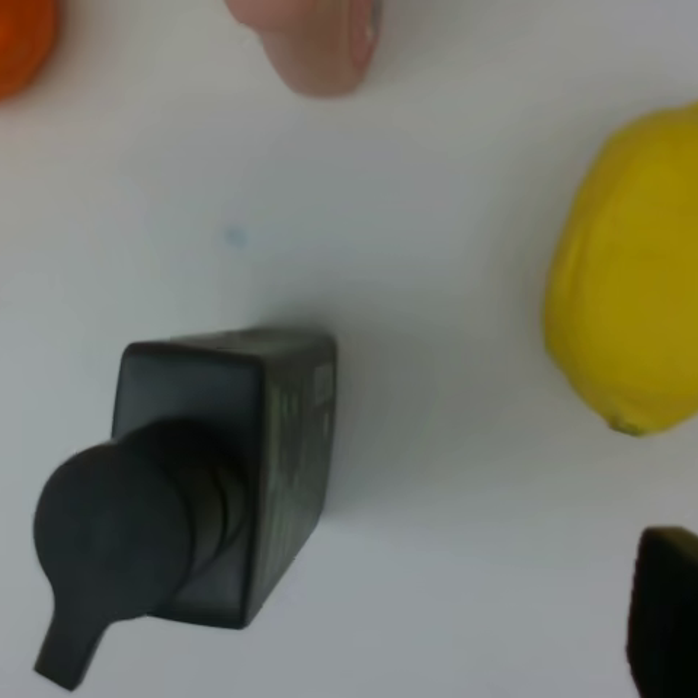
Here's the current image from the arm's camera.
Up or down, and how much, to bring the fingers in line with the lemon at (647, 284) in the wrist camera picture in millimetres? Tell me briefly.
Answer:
5 mm up in the wrist view.
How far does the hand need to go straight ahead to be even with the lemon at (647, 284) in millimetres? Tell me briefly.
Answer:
Still 113 mm.
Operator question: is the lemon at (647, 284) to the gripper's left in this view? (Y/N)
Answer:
N
